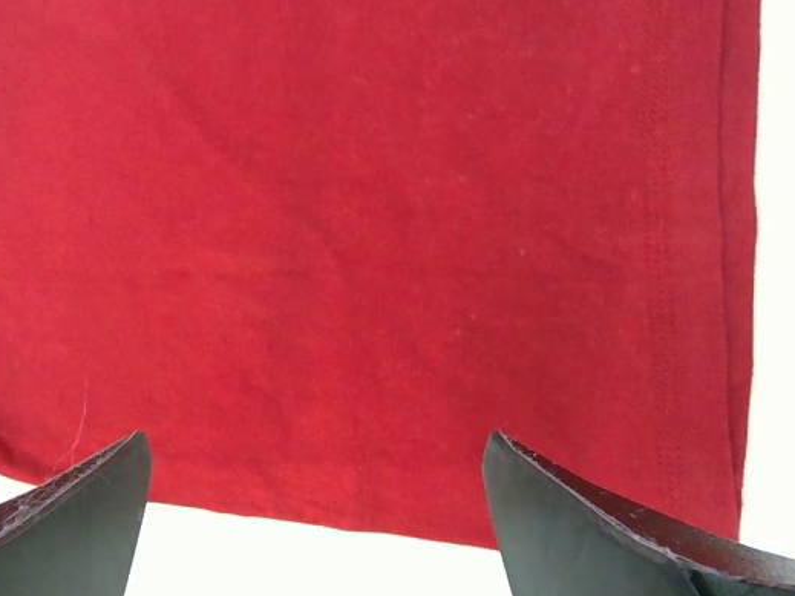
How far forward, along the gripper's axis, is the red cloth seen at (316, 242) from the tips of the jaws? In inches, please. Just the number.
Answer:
6
